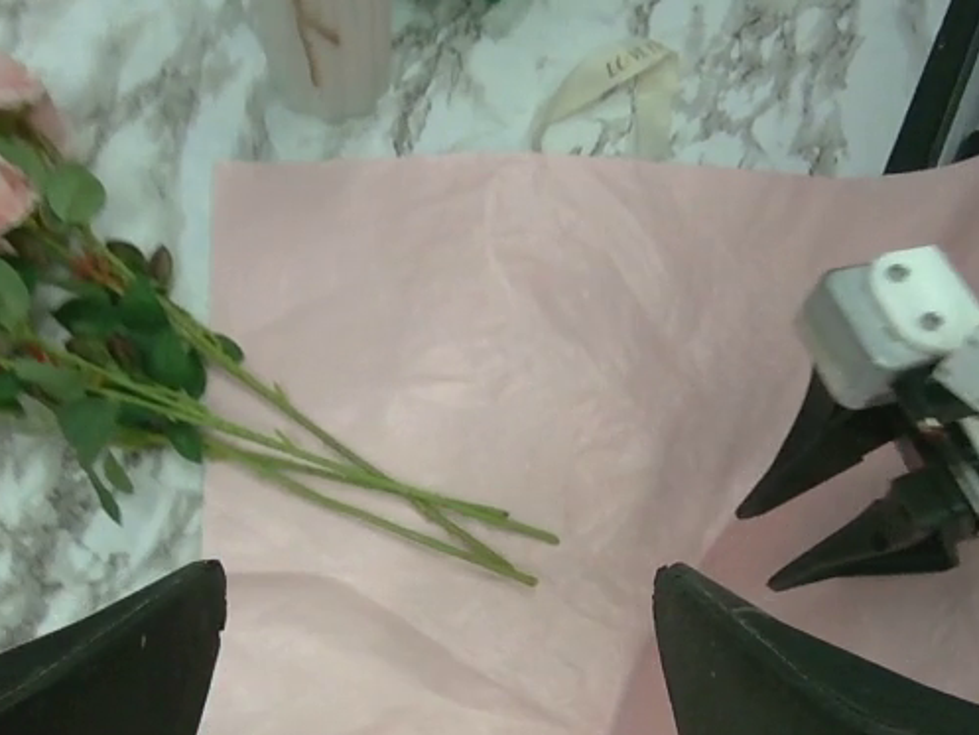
Input: What's the along-axis gap between the gripper tips and the paper at x=552, y=339?
[A] 218 mm
[B] 321 mm
[C] 148 mm
Output: [B] 321 mm
Input: how far forward must the claw go to be level with the whitish vase
[A] 1847 mm
[B] 397 mm
[C] 663 mm
[D] 1106 mm
Output: [B] 397 mm
Input: Is it a move to the right to line the TCP up with the paper at x=552, y=339?
[A] No
[B] Yes
Output: [B] Yes
Input: distance left right from fingers to the whitish vase?
[A] left by 74 mm
[B] right by 74 mm
Output: [A] left by 74 mm
